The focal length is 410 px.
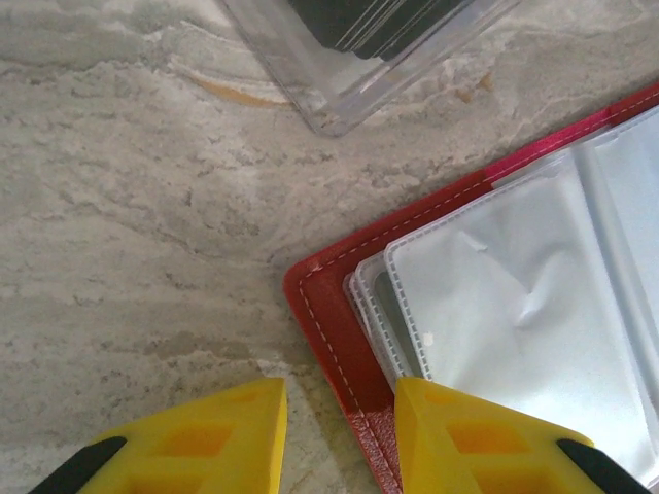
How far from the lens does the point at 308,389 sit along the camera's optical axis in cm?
9.7

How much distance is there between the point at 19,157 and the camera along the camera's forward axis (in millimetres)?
79

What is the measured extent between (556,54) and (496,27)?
0.065 ft

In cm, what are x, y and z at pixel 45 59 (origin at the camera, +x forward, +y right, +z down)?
(7.9, -5.7, -3.7)

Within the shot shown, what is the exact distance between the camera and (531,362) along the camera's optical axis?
0.340ft

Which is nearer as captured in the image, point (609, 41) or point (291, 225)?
point (291, 225)

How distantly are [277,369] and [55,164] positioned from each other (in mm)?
64

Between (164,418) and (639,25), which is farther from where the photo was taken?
(639,25)

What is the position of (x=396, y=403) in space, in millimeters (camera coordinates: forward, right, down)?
(89, 14, 35)

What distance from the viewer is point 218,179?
89 millimetres

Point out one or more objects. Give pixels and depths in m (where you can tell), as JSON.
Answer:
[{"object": "dark cards", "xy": [360, 21], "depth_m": 0.095}, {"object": "clear box", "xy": [340, 93]}]

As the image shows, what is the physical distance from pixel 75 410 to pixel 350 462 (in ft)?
0.21

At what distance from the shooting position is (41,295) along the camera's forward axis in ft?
0.27

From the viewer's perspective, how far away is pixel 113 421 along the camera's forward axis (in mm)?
86

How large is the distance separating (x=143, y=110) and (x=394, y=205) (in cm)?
6.0

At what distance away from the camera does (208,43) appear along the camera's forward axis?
8.6cm

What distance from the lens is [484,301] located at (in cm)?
10.0

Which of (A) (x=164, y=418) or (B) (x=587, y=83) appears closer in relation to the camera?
(A) (x=164, y=418)
